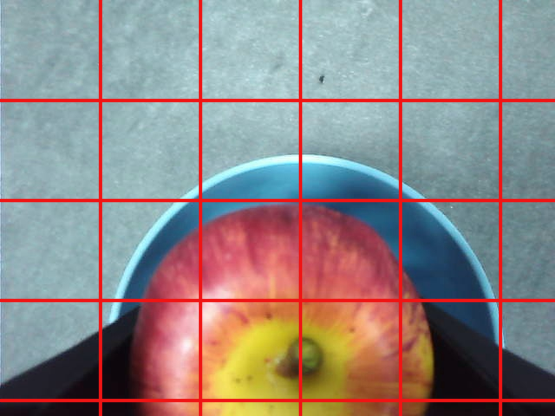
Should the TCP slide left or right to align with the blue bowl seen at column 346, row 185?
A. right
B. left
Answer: A. right
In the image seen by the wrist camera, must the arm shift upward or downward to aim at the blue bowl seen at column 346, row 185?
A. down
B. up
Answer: B. up
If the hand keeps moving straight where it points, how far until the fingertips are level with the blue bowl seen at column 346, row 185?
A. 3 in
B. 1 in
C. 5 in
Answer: B. 1 in
